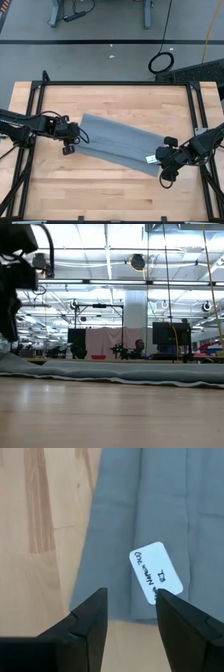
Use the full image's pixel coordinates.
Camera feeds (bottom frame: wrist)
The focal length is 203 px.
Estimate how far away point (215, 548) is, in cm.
19.6
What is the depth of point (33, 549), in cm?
20.6
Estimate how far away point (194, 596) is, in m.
0.192
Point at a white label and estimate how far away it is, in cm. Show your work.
Location: (156, 572)
Edge pixels: (137, 580), (172, 564)
Apparent size = √((172 − 137)² + (580 − 564)²) = 38 px
Actual size ≈ 3.7 cm
Distance = focal length × actual size / apparent size = 203 × 3.7 / 38 = 19.8 cm
